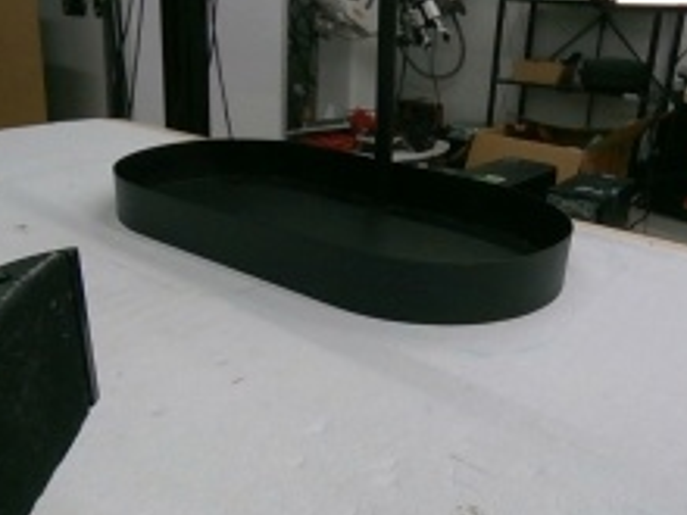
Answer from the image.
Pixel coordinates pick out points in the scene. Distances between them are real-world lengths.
> Distance between the spot at pixel (148, 26) and the spot at pixel (476, 23) please
A rough figure will do. Don't use digits.
one hundred ninety-eight centimetres
> What depth does the camera see the spot at pixel (594, 160) at? A rough figure will do. Don't use digits.
two hundred fifty centimetres
> Q: distance between the spot at pixel (594, 160) and the spot at pixel (644, 201)? A rough figure will do. Don't use digits.
forty-three centimetres
> how far is it the spot at pixel (288, 145) to the spot at pixel (363, 73)
A rough figure will do. Don't use digits.
three hundred four centimetres
